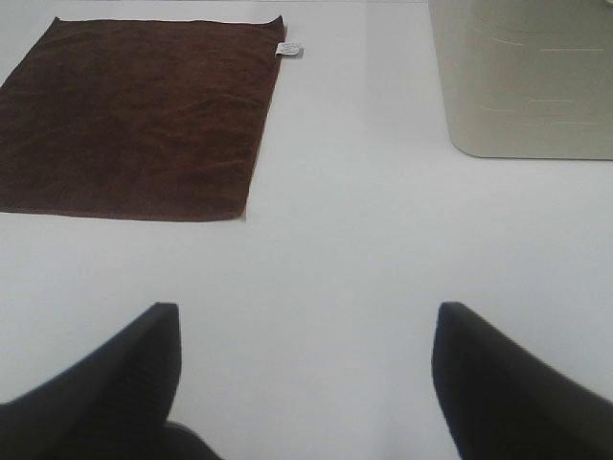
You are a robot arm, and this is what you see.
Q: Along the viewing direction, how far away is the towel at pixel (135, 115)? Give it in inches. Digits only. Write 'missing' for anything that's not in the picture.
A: 20.5
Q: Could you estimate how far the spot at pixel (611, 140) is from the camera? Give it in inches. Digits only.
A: 17.0
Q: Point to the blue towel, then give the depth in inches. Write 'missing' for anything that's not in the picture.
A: missing
